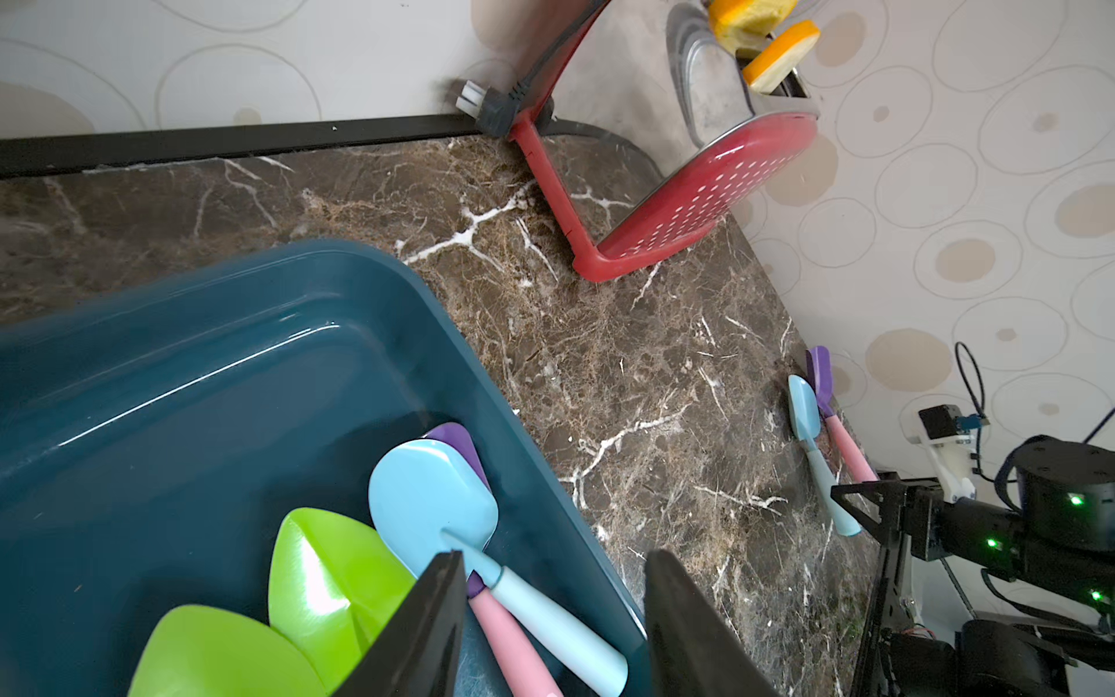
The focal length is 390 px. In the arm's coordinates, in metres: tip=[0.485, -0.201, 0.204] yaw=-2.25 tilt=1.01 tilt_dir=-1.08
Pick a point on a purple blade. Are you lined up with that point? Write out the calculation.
Purple blade: pixel (450, 431)
Going straight down, the gripper lands at: (400, 550)
Offset right in the image ≈ 0.020 m
Offset up in the image ≈ 0.065 m
Image right, in the arm's axes = (cos(yaw), sin(yaw)) = (cos(-2.25), sin(-2.25)) = (-0.628, -0.778)
Image up, in the arm's axes = (-sin(yaw), cos(yaw)) = (0.778, -0.628)
Move = offset right · image right + offset up · image up = 0.020 · (-0.628, -0.778) + 0.065 · (0.778, -0.628) = (0.038, -0.056) m
Target = tip + move = (0.485, -0.201) + (0.038, -0.056) = (0.523, -0.257) m
Distance to move = √(0.038² + (-0.056)²) = 0.068 m
Lined up (within 0.02 m)? 0.068 ≥ 0.02, so no
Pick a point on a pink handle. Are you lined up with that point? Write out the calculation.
Pink handle: pixel (517, 657)
Going straight down, the gripper lands at: (400, 550)
Offset right in the image ≈ 0.078 m
Offset up in the image ≈ -0.057 m
Image right, in the arm's axes = (cos(yaw), sin(yaw)) = (cos(-2.25), sin(-2.25)) = (-0.628, -0.778)
Image up, in the arm's axes = (-sin(yaw), cos(yaw)) = (0.778, -0.628)
Move = offset right · image right + offset up · image up = 0.078 · (-0.628, -0.778) + (-0.057) · (0.778, -0.628) = (-0.093, -0.025) m
Target = tip + move = (0.485, -0.201) + (-0.093, -0.025) = (0.392, -0.226) m
Distance to move = √((-0.093)² + (-0.025)²) = 0.096 m
Lined up (within 0.02 m)? 0.096 ≥ 0.02, so no
